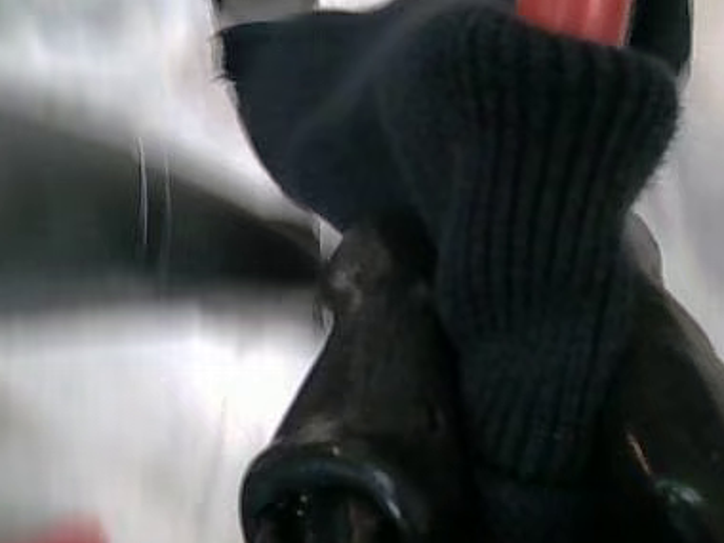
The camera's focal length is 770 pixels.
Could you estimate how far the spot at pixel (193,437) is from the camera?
87.6 centimetres
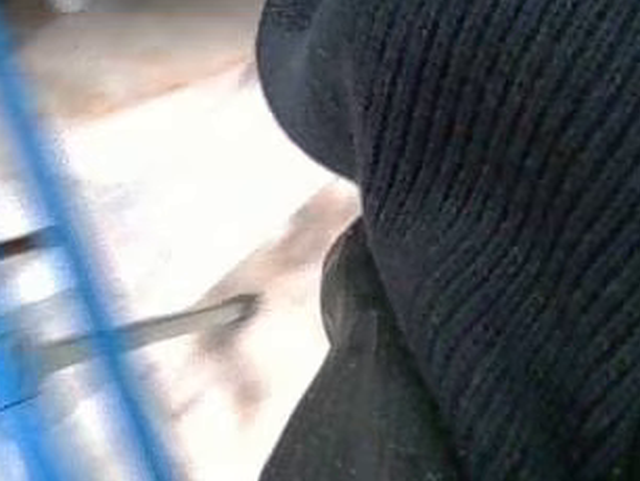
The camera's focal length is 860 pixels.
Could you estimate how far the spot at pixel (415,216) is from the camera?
6.2 centimetres
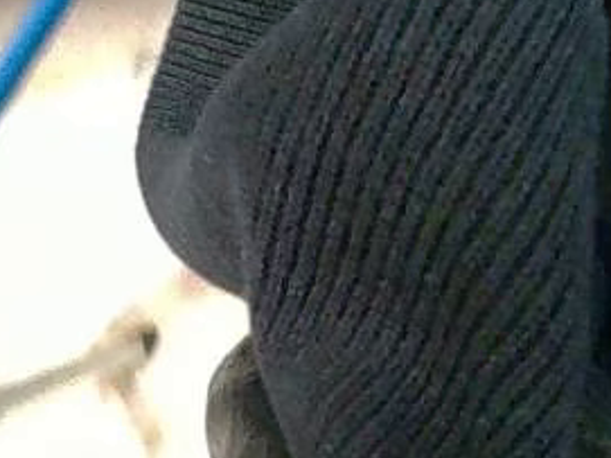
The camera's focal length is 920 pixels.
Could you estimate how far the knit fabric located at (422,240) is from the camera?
5.7 centimetres
